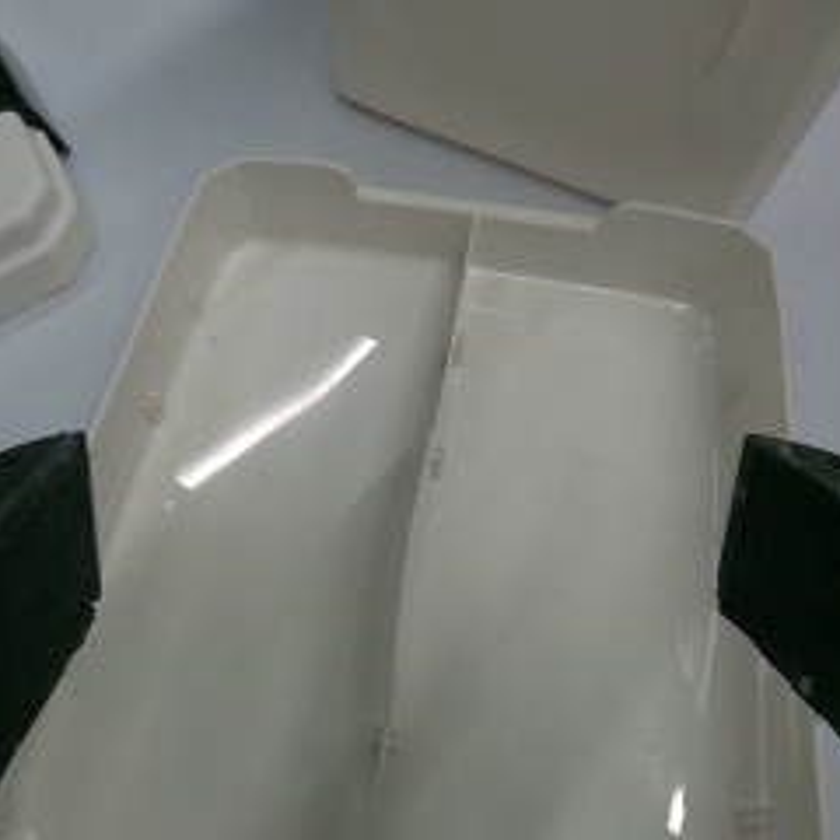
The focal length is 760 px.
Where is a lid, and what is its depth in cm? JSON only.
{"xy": [649, 96], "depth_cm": 21.3}
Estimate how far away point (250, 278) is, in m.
0.246
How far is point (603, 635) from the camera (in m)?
0.187
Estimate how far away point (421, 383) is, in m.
0.225
